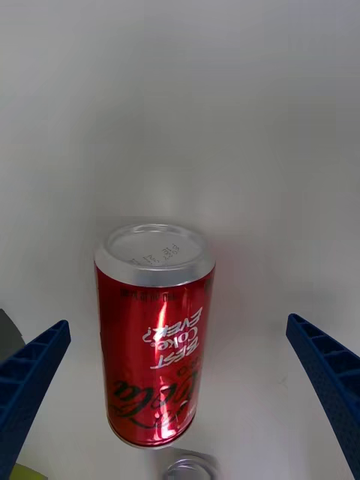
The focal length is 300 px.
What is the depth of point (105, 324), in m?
0.13
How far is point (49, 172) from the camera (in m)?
0.16
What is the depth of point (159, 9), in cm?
11.7
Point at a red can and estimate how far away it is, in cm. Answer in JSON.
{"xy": [154, 298], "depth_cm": 11.0}
